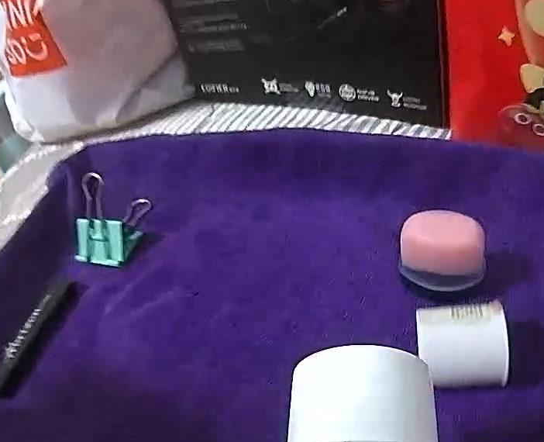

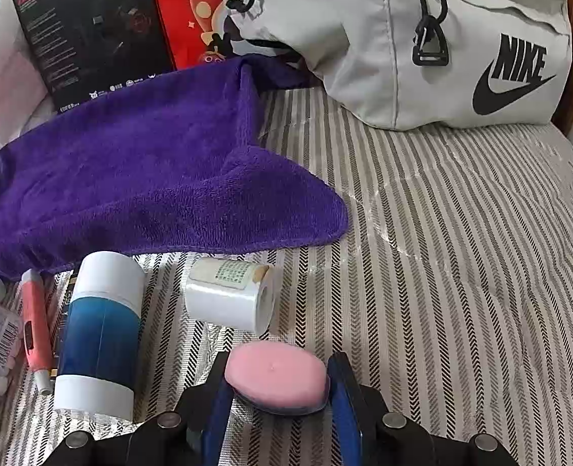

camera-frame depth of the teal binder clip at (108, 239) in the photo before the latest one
About 10.7 inches
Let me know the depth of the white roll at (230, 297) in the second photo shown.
About 4.4 inches
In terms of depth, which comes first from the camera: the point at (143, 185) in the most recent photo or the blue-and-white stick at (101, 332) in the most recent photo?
The blue-and-white stick at (101, 332) in the most recent photo
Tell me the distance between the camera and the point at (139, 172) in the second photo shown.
About 8.6 inches
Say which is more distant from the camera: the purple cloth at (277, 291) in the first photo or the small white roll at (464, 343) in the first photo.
The purple cloth
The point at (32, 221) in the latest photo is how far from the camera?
About 8.0 inches
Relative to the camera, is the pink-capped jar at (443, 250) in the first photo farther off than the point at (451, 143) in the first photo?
No
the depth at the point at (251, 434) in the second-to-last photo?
About 6.8 inches
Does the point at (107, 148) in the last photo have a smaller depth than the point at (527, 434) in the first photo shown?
No
